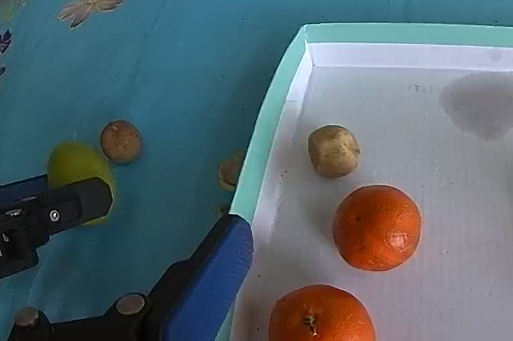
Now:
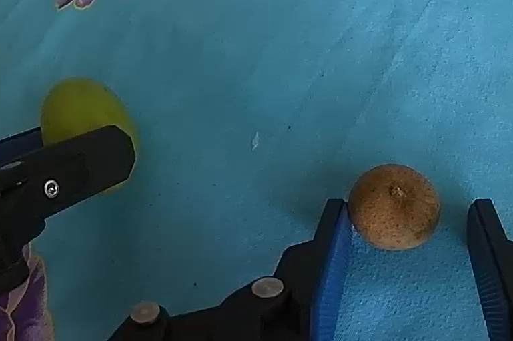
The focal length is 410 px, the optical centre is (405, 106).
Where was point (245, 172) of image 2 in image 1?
hidden
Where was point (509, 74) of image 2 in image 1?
[191, 71]
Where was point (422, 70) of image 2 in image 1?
[147, 81]
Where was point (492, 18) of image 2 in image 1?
[189, 43]
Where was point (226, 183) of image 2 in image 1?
hidden
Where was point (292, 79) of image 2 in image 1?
[90, 103]
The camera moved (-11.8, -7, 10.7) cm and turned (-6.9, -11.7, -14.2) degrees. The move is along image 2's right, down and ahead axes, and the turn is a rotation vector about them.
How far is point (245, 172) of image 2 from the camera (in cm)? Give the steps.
Same point in image 1: hidden, so can't triangulate
Estimated depth ≈ 13.2 cm
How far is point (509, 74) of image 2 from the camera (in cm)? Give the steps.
Same point in image 1: (191, 71)
Lens distortion: too large to triangulate
Estimated depth ≈ 15.5 cm
